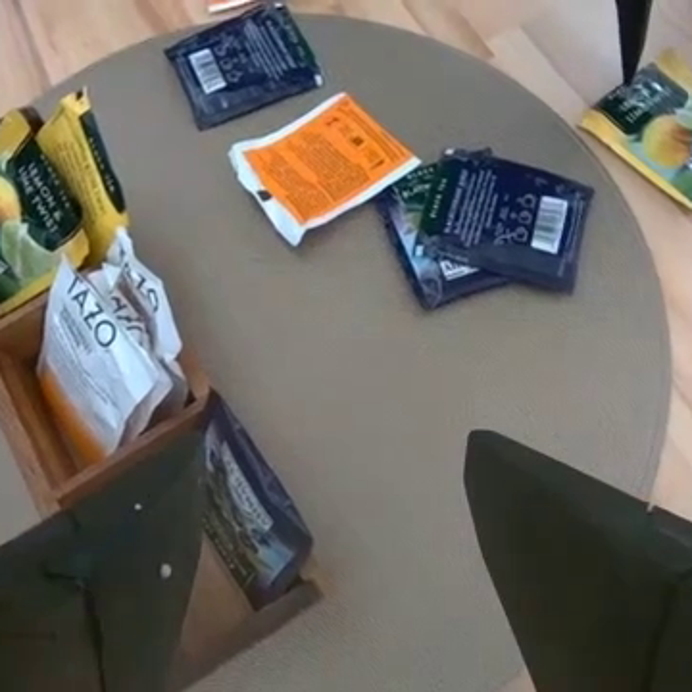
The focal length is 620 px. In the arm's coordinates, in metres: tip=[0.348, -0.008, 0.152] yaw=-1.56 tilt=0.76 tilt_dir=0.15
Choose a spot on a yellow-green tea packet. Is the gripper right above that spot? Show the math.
Yellow-green tea packet: at (677, 127)
Going straight down, the gripper lands at: (358, 541)
Offset right in the image ≈ 0.167 m
Offset up in the image ≈ 0.197 m
Image right, in the arm's axes = (cos(yaw), sin(yaw)) = (cos(-1.56), sin(-1.56)) = (0.011, -1.000)
Image up, in the arm's axes = (-sin(yaw), cos(yaw)) = (1.000, 0.011)
Move = offset right × image right + offset up × image up = 0.167 × (0.011, -1.000) + 0.197 × (1.000, 0.011) = (0.199, -0.165) m
Goal = tip + move = (0.348, -0.008) + (0.199, -0.165) = (0.547, -0.173) m
Length of the move = √(0.199² + (-0.165)²) = 0.259 m
Lined up (within 0.02 m)? 0.259 ≥ 0.02, so no
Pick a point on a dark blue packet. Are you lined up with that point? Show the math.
Dark blue packet: at (245, 64)
Going straight down, the gripper lands at: (358, 541)
Offset right in the image ≈ -0.053 m
Offset up in the image ≈ 0.257 m
Image right, in the arm's axes = (cos(yaw), sin(yaw)) = (cos(-1.56), sin(-1.56)) = (0.011, -1.000)
Image up, in the arm's axes = (-sin(yaw), cos(yaw)) = (1.000, 0.011)
Move = offset right × image right + offset up × image up = -0.053 × (0.011, -1.000) + 0.257 × (1.000, 0.011) = (0.256, 0.056) m
Goal = tip + move = (0.348, -0.008) + (0.256, 0.056) = (0.604, 0.048) m
Length of the move = √(0.256² + 0.056²) = 0.262 m
Lined up (within 0.02 m)? 0.262 ≥ 0.02, so no
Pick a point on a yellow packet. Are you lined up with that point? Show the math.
Yellow packet: at (70, 135)
Going straight down, the gripper lands at: (358, 541)
Offset right in the image ≈ -0.113 m
Offset up in the image ≈ 0.158 m
Image right, in the arm's axes = (cos(yaw), sin(yaw)) = (cos(-1.56), sin(-1.56)) = (0.011, -1.000)
Image up, in the arm's axes = (-sin(yaw), cos(yaw)) = (1.000, 0.011)
Move = offset right × image right + offset up × image up = -0.113 × (0.011, -1.000) + 0.158 × (1.000, 0.011) = (0.157, 0.115) m
Goal = tip + move = (0.348, -0.008) + (0.157, 0.115) = (0.505, 0.107) m
Length of the move = √(0.157² + 0.115²) = 0.195 m
Lined up (within 0.02 m)? 0.195 ≥ 0.02, so no
